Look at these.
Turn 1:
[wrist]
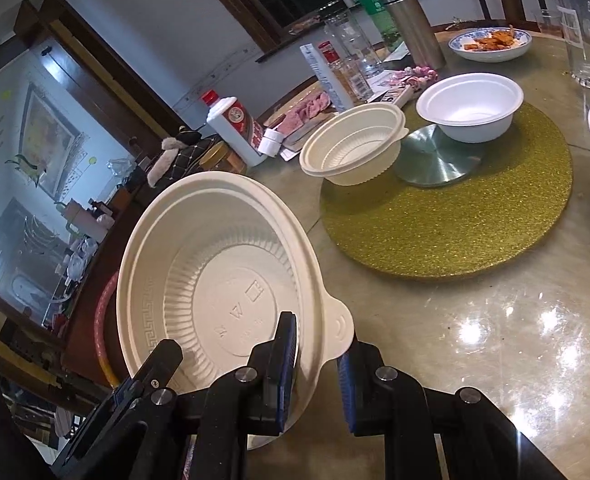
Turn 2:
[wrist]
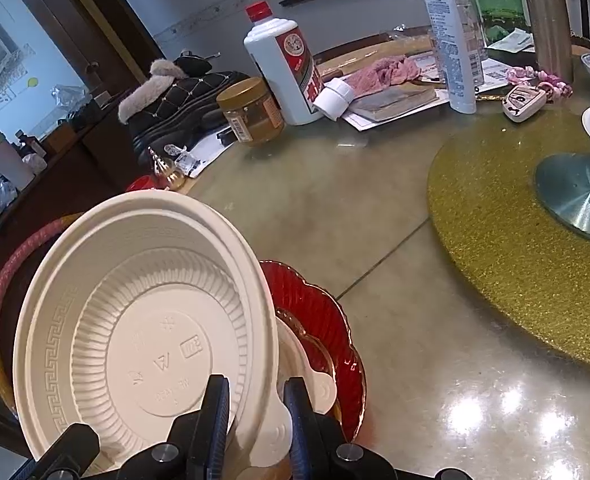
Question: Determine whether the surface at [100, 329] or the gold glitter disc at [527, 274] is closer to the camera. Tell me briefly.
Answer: It's the surface at [100, 329].

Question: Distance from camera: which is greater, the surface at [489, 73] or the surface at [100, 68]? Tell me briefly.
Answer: The surface at [100, 68] is deeper.

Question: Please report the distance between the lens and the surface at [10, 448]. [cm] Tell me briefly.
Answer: The depth is 74.3 cm.

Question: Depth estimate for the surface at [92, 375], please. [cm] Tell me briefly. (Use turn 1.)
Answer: Looks like 85.5 cm.

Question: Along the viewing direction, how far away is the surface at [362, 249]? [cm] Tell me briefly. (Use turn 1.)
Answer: About 28.6 cm.

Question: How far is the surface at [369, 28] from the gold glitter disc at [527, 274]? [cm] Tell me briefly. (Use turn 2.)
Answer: Around 153.4 cm, point to point.

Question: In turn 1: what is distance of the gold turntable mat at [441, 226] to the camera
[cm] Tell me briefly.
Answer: It's about 24.2 cm away.

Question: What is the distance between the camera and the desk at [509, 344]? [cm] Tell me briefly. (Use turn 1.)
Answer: Close to 16.2 cm.

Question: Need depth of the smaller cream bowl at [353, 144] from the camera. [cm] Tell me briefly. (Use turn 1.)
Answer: Close to 39.5 cm.

